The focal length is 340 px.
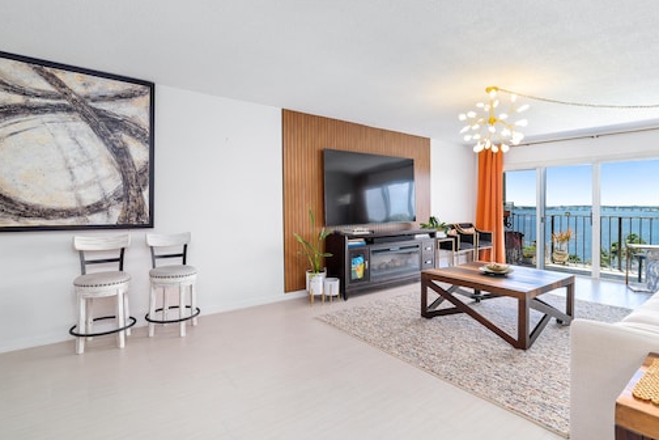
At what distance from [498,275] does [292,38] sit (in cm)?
276

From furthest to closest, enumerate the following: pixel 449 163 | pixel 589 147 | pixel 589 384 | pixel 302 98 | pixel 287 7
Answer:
pixel 449 163 > pixel 589 147 > pixel 302 98 > pixel 287 7 > pixel 589 384

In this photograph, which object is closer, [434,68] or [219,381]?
[219,381]

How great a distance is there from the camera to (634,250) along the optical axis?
16.6 ft

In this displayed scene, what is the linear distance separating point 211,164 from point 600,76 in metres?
3.90

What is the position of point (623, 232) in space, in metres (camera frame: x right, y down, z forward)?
(4.72, 0.20, 5.23)

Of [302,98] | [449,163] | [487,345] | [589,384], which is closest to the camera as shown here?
[589,384]

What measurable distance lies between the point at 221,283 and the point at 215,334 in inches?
30.9

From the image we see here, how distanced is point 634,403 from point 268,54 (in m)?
2.93

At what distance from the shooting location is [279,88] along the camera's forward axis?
3.54 metres

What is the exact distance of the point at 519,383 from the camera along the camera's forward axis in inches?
84.7

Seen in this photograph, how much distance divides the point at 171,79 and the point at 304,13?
71.3 inches

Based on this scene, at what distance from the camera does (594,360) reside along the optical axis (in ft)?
4.93

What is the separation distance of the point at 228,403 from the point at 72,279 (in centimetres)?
204

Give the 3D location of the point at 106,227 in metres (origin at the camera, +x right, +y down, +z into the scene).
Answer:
(-2.04, 0.06, 3.26)

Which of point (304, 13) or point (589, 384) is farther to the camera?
point (304, 13)

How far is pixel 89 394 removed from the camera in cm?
221

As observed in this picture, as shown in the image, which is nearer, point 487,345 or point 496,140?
point 487,345

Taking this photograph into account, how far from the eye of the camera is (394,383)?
224cm

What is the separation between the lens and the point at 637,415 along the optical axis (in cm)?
99

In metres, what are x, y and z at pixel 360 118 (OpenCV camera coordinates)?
(0.44, -1.41, 4.73)

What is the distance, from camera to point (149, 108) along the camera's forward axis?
3414 millimetres

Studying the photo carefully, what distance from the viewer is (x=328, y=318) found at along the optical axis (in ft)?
11.6
